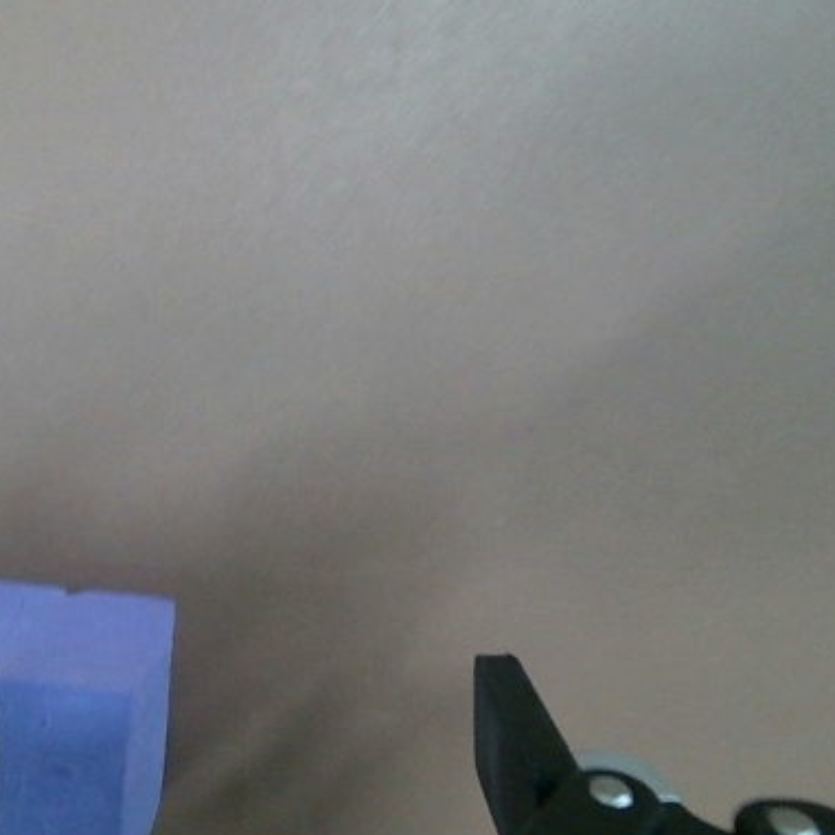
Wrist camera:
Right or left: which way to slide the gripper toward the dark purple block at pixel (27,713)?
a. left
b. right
a
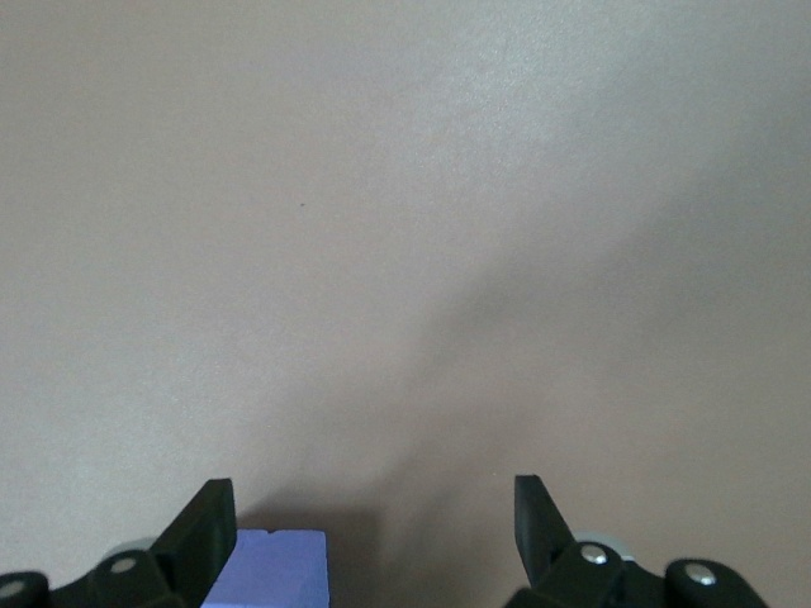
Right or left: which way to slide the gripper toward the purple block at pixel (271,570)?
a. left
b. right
a
